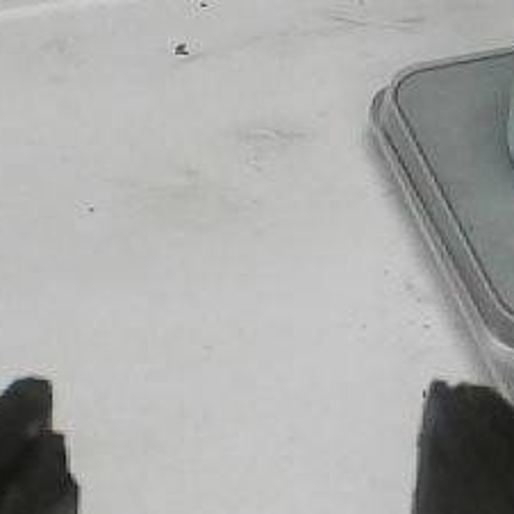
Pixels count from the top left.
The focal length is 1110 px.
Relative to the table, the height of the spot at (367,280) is 0.0 inches.
